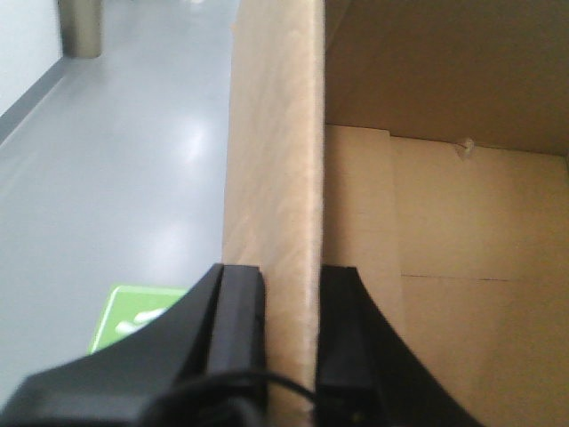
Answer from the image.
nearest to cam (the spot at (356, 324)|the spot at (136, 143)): The spot at (356, 324)
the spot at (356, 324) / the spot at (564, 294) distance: 36.3cm
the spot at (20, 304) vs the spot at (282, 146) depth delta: 119.5cm
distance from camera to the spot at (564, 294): 36.8cm
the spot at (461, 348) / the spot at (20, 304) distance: 133.8cm
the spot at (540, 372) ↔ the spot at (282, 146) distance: 33.7cm
